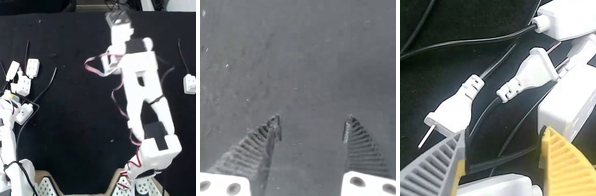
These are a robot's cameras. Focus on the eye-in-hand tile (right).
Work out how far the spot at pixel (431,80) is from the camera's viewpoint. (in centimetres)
Approximately 16 centimetres
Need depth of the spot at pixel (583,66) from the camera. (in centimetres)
Approximately 17 centimetres
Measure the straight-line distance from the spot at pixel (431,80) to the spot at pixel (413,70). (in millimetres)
Approximately 11 millimetres
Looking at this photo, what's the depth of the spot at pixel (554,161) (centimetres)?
Approximately 11 centimetres
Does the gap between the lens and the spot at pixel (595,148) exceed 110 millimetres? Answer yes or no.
Yes
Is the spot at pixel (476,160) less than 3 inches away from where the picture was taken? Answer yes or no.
No
